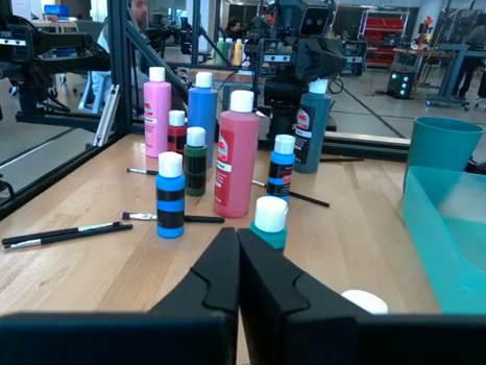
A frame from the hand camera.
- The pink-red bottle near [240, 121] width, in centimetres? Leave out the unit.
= 4.7
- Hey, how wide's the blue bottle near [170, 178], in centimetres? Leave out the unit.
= 3.1
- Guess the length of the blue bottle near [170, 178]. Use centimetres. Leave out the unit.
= 10.3
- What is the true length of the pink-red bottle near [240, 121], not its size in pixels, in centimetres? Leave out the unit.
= 16.1
